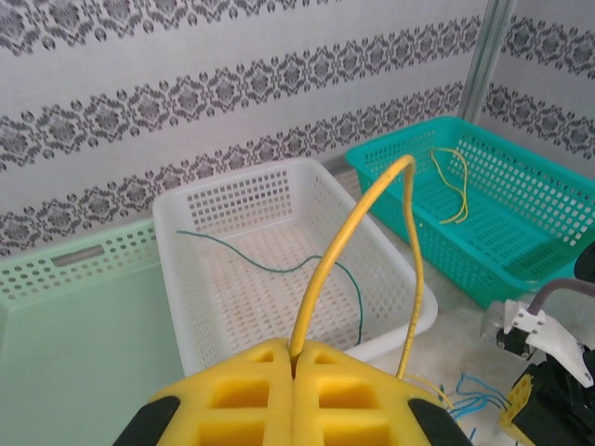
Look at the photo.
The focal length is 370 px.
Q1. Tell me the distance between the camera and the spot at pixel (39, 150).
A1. Approximately 49.7 cm.

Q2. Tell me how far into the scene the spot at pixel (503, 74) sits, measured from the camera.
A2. Approximately 77.5 cm.

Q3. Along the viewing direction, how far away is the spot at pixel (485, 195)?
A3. Approximately 65.7 cm.

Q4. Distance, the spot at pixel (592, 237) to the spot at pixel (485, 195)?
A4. Approximately 17.3 cm.

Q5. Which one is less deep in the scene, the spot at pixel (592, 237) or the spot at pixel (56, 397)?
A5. The spot at pixel (56, 397).

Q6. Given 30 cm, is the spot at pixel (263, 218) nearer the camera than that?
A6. Nope.

